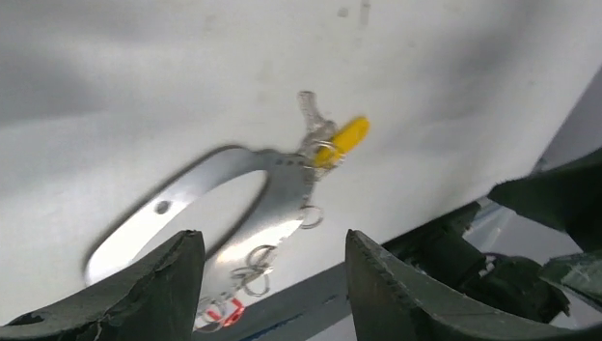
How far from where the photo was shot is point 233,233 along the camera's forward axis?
0.832 feet

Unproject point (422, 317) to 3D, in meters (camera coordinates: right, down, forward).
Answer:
(0.021, 0.026, 0.073)

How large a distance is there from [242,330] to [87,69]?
245mm

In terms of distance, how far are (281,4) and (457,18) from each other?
6.26 inches

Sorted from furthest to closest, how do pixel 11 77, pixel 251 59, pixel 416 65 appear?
1. pixel 416 65
2. pixel 251 59
3. pixel 11 77

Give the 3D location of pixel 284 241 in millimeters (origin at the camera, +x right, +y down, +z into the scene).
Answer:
(-12, 51, 297)

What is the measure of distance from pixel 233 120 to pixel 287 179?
6.8 centimetres

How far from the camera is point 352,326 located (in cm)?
52.4

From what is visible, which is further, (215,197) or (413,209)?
(413,209)

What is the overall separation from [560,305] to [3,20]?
0.483 metres

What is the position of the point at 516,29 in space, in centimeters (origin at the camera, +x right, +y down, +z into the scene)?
(17.9, -11.7, 36.1)

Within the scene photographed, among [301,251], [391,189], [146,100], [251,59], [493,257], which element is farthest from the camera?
[493,257]

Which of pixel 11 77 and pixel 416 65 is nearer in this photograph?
pixel 11 77

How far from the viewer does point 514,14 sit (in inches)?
13.55

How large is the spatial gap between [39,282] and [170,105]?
9.9 centimetres

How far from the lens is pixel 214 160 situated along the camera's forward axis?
21.2cm

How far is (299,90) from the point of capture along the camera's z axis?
229 mm

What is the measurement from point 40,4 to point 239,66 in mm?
85

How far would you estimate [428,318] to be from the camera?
0.072m

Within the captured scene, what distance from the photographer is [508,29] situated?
13.90 inches

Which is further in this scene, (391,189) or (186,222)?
(391,189)

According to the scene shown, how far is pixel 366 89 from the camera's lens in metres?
0.270

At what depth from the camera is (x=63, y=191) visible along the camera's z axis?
164 millimetres
